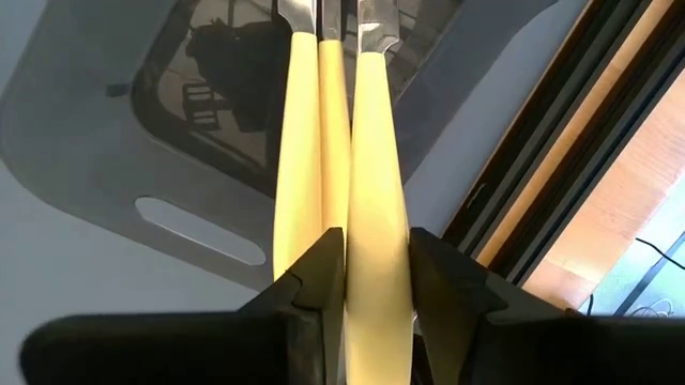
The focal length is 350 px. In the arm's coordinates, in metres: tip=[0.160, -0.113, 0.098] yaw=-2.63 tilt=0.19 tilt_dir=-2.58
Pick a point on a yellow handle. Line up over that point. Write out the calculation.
Yellow handle: pixel (377, 241)
Spot straight below the gripper: (373, 252)
Error right in the picture ≈ -0.002 m
Error up in the picture ≈ 0.009 m
Picture right, in the arm's axes = (cos(yaw), sin(yaw)) = (cos(-2.63), sin(-2.63)) = (-0.872, -0.490)
Picture up, in the arm's axes = (-sin(yaw), cos(yaw)) = (0.490, -0.872)
Move = error right · picture right + error up · picture up = -0.002 · (-0.872, -0.490) + 0.009 · (0.490, -0.872) = (0.006, -0.007) m
Goal = tip + move = (0.160, -0.113) + (0.006, -0.007) = (0.166, -0.120) m
Length of the move = √(0.006² + (-0.007)²) = 0.009 m
Already lined up (within 0.02 m)? 0.009 < 0.02, so yes
